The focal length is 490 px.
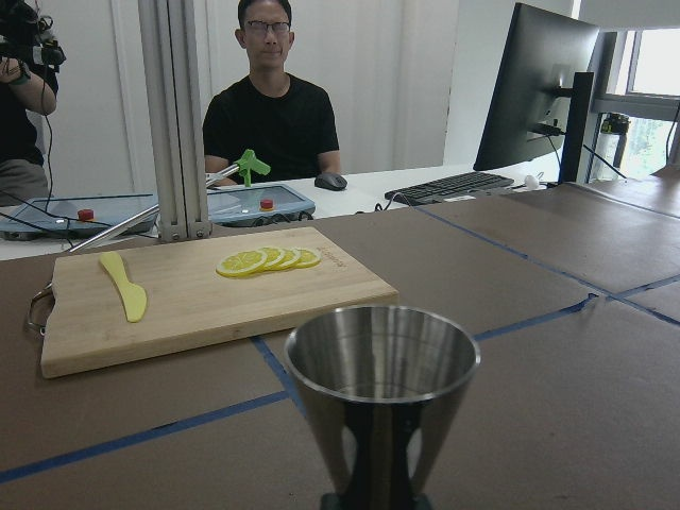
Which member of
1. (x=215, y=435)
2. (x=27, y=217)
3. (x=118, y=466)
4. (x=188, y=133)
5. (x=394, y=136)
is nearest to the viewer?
(x=118, y=466)

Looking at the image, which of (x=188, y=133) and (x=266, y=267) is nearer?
(x=266, y=267)

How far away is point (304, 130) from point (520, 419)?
1548 mm

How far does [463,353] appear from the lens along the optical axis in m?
0.134

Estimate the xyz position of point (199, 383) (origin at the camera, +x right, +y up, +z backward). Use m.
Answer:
(-0.113, -0.100, -0.395)

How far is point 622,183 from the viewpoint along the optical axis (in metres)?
1.116

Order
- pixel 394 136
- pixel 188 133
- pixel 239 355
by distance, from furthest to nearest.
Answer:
pixel 394 136 > pixel 188 133 > pixel 239 355

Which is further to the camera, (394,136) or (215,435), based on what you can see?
(394,136)

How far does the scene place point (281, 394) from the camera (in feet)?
1.258

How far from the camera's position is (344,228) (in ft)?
2.503

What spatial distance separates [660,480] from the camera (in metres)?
0.311

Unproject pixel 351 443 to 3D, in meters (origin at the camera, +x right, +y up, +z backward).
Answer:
(0.002, -0.043, -0.116)

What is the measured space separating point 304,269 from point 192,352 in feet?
0.569

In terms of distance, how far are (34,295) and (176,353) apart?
20.7 centimetres

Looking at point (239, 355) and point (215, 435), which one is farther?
point (239, 355)

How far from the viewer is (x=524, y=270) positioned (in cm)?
62.8

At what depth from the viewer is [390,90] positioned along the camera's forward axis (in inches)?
104.95

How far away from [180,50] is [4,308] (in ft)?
1.154

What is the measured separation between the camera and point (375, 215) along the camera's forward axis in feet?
2.729

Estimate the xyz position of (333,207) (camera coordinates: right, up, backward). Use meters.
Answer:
(-0.019, 0.125, -1.236)

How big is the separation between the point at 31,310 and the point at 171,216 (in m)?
0.218

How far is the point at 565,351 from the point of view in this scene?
0.453 meters

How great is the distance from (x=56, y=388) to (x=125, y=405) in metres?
0.064
